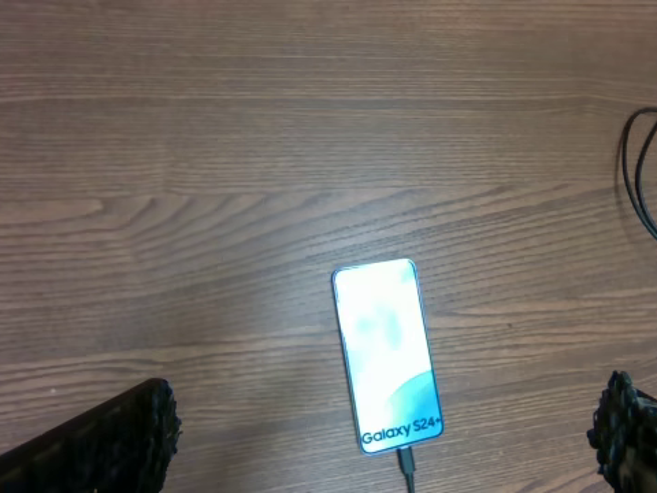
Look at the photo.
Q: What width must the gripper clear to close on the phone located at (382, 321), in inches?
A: about 2.9 inches
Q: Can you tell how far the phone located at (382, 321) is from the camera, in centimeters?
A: about 38.9 centimeters
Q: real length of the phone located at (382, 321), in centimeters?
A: about 15.7 centimeters
